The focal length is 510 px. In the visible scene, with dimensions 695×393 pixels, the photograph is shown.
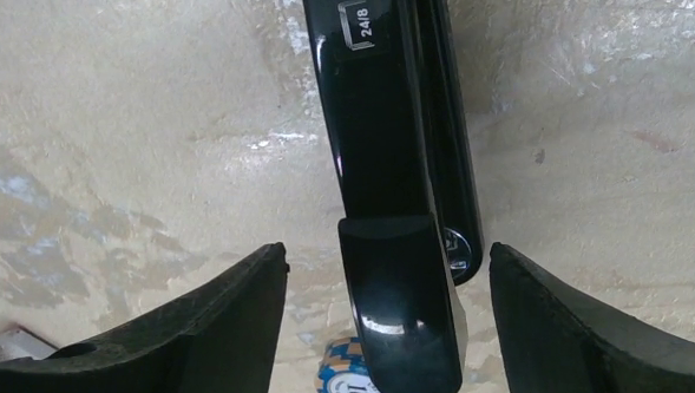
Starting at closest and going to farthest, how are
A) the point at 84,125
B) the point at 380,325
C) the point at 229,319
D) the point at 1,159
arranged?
the point at 229,319
the point at 380,325
the point at 84,125
the point at 1,159

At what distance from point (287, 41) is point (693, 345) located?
13.7cm

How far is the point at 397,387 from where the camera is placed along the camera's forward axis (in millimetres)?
145

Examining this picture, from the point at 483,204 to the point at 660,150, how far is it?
6.1 cm

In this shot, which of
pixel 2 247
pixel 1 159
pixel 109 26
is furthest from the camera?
pixel 2 247

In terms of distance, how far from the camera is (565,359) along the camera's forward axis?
0.085 meters

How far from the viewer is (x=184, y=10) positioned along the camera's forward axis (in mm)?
167

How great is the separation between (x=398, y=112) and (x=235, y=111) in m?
0.085

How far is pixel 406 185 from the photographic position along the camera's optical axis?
0.407 feet

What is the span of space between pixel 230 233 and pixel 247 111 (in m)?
0.060

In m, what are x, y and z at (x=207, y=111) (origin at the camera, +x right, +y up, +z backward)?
(-0.050, 0.030, -0.188)

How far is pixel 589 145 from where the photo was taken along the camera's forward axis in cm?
16.3

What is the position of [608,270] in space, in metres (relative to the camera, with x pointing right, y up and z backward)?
(0.101, -0.029, -0.191)

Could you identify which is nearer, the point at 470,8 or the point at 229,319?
the point at 229,319

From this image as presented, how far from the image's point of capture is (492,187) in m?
0.180

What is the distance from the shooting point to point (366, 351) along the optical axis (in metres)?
0.143

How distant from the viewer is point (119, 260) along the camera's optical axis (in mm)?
248

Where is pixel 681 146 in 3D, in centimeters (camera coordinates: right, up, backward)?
(10.8, 1.6, -15.6)

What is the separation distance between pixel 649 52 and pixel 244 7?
0.403 ft

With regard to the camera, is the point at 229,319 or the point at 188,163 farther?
the point at 188,163

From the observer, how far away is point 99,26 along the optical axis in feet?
0.582

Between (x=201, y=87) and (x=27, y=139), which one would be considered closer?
(x=201, y=87)
